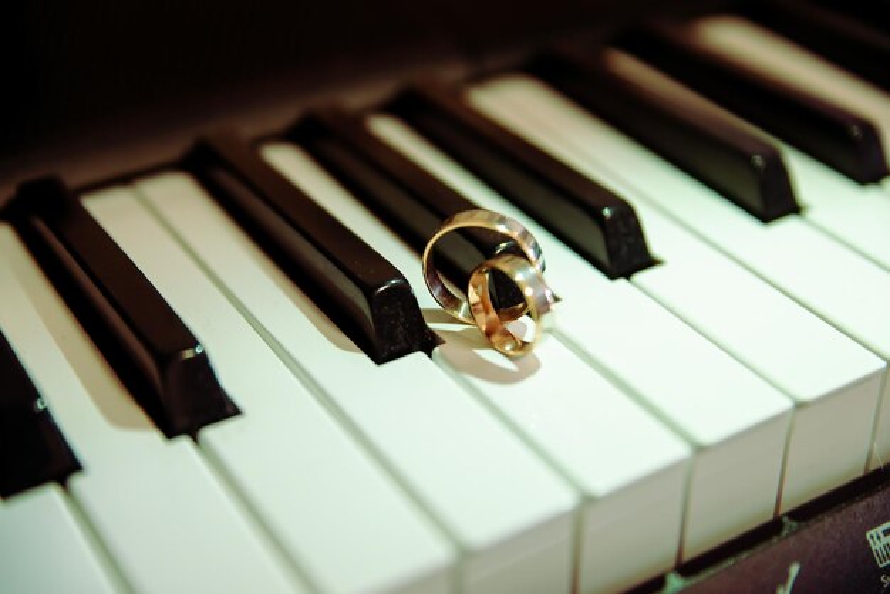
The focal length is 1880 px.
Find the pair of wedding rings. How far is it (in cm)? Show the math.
Position in the image: (482, 283)
Edge pixels: (455, 215), (532, 348)
Span in the image = √((532 − 455)² + (348 − 215)²) = 154 px
Physical span ≈ 3.0 cm
Depth = focal length × physical span / span in the image = 1880 × 3.0 / 154 = 36.6 cm
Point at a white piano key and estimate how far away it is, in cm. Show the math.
Position in the image: (657, 375)
Edge pixels: (380, 115), (772, 512)
Span in the image = √((772 − 380)² + (512 − 115)²) = 558 px
Physical span ≈ 10.4 cm
Depth = focal length × physical span / span in the image = 1880 × 10.4 / 558 = 35.0 cm
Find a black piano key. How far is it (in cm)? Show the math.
Position in the image: (677, 134)
Edge pixels: (540, 54), (796, 205)
Span in the image = √((796 − 540)² + (205 − 54)²) = 297 px
Physical span ≈ 6.8 cm
Depth = focal length × physical span / span in the image = 1880 × 6.8 / 297 = 43.0 cm
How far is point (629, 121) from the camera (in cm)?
44.1
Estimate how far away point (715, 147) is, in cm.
42.0
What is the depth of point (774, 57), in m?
0.482
